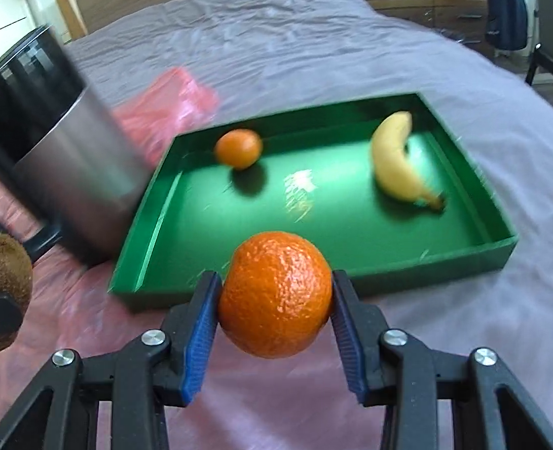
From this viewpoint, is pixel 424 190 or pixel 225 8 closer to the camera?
pixel 424 190

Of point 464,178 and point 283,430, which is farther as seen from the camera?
point 464,178

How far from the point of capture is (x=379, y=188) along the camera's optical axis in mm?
265

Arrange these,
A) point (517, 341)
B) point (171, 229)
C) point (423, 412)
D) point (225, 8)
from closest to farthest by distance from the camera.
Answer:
point (423, 412) → point (517, 341) → point (171, 229) → point (225, 8)

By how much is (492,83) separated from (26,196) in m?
0.58

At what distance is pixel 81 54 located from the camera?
3.701 feet

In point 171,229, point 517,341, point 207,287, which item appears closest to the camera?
point 207,287

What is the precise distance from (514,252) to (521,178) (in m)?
0.09

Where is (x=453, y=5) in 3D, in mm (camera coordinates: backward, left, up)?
(-1118, -926, 1102)

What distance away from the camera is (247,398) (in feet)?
0.55

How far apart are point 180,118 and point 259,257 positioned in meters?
0.33

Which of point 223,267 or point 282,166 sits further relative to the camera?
point 282,166

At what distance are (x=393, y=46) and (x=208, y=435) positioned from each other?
2.000 feet

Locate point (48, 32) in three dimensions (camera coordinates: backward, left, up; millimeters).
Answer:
(-173, 195, 158)

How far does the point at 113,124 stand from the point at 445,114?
0.36 meters

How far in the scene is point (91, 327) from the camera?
0.21m

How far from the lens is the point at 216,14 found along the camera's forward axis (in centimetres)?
98.2

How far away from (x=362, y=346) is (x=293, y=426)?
112mm

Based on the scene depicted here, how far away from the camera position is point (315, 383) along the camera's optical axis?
6.52 inches

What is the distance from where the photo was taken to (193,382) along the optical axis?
7.2 centimetres

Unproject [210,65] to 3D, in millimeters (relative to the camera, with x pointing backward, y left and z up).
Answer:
(-591, 141, 336)

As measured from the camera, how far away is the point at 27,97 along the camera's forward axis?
0.551 feet

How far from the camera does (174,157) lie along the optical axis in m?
0.35
